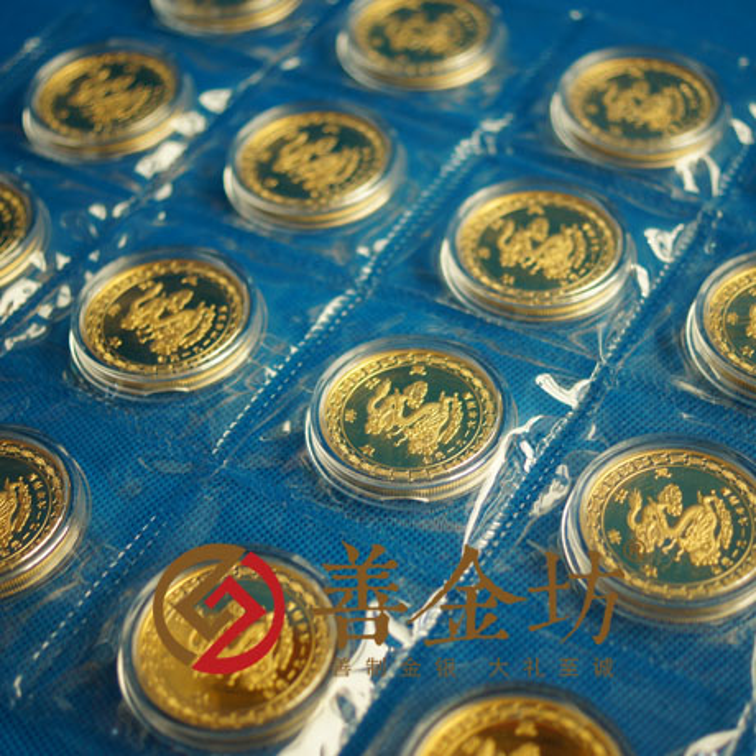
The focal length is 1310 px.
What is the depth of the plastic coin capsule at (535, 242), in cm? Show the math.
Endpoints: (440, 250), (630, 250)
True size ≈ 4.7 cm
Apparent size = 630 - 440 = 190 px
Depth = focal length × true size / apparent size = 1310 × 4.7 / 190 = 32.4 cm
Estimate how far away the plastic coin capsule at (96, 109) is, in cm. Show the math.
Endpoints: (22, 112), (192, 90)
True size ≈ 4.9 cm
Apparent size = √((192 - 22)² + (112 - 90)²) = 171 px
Depth = focal length × true size / apparent size = 1310 × 4.9 / 171 = 37.5 cm
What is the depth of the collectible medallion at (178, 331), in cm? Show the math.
Endpoints: (71, 324), (264, 324)
True size ≈ 4.6 cm
Apparent size = 264 - 71 = 193 px
Depth = focal length × true size / apparent size = 1310 × 4.6 / 193 = 31.2 cm
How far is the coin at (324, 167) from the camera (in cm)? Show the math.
Endpoints: (225, 166), (403, 165)
True size ≈ 4.8 cm
Apparent size = √((403 - 225)² + (166 - 165)²) = 178 px
Depth = focal length × true size / apparent size = 1310 × 4.8 / 178 = 35.3 cm
